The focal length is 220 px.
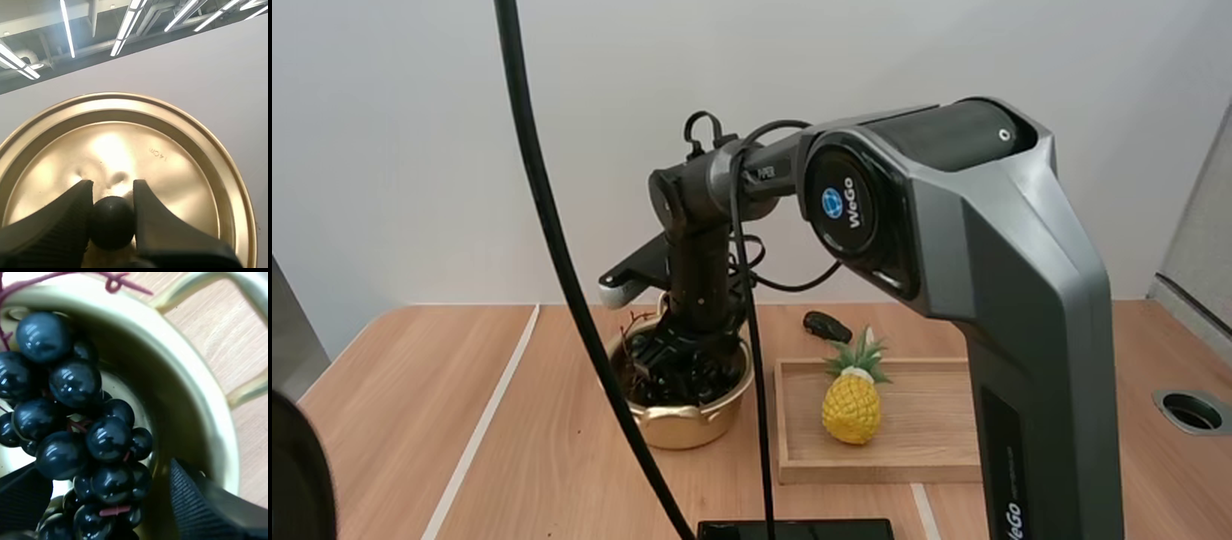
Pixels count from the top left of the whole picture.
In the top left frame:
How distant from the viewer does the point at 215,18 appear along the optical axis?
161.15 inches

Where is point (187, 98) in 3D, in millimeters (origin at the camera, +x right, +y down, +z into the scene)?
(117, -77, 479)

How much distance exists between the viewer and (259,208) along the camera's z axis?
54.0cm

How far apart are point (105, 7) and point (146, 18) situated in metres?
0.73

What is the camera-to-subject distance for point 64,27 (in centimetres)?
341.3

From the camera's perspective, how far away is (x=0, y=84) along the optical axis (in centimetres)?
374.6

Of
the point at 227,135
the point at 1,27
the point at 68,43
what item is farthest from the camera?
the point at 68,43

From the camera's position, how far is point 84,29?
3639mm

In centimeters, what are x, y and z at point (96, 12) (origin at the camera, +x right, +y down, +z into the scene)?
(-55.5, -178.5, 323.1)

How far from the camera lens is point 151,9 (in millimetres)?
3435

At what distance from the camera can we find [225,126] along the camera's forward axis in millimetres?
500

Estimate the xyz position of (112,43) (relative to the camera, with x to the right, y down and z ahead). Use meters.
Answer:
(-0.380, -1.579, 3.841)

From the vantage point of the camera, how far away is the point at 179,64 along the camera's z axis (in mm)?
473

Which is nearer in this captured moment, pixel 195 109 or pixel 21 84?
pixel 195 109

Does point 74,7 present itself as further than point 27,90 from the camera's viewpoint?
Yes

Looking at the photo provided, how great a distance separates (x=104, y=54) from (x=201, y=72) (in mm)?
3800

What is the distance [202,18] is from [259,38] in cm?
422.0

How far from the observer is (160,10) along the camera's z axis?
3518 millimetres

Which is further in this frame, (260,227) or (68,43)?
(68,43)

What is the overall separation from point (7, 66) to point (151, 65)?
12.704 feet

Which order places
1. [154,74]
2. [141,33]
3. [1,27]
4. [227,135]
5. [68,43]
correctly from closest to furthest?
[154,74] → [227,135] → [1,27] → [68,43] → [141,33]

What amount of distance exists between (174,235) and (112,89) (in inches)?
15.85

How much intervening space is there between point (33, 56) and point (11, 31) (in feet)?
1.54
